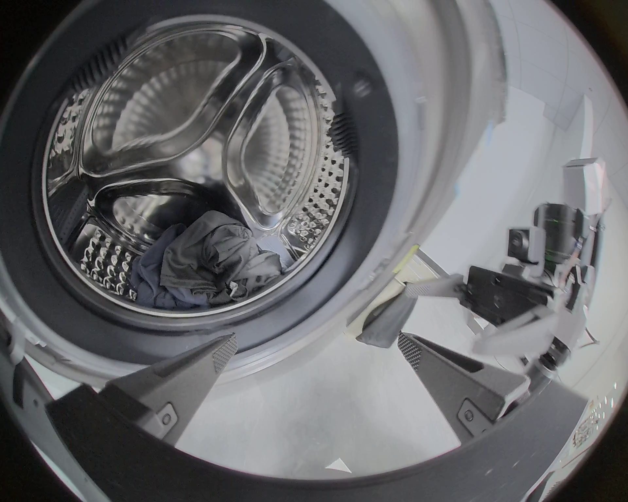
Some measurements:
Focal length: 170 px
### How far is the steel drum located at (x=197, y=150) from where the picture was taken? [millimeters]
228 millimeters

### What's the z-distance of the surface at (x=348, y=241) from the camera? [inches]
7.6 inches

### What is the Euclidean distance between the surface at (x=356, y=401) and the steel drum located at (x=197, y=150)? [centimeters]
78.7 centimeters

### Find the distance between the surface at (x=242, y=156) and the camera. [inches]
11.1 inches

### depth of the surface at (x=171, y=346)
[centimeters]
15.0 centimeters

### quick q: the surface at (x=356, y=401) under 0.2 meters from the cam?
No

